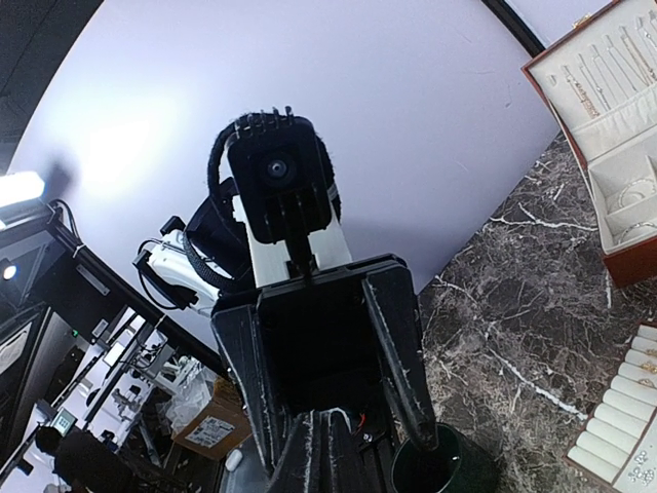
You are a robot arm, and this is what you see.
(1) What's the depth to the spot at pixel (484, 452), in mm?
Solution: It's 296 millimeters away.
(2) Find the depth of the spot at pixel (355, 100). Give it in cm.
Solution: That's 63 centimeters.
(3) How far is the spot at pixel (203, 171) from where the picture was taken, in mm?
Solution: Depth: 656 millimeters.
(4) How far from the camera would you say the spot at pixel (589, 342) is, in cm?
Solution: 30 centimeters.
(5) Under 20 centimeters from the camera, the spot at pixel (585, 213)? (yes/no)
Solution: No.
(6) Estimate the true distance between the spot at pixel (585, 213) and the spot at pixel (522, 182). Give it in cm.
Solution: My estimate is 22 centimeters.
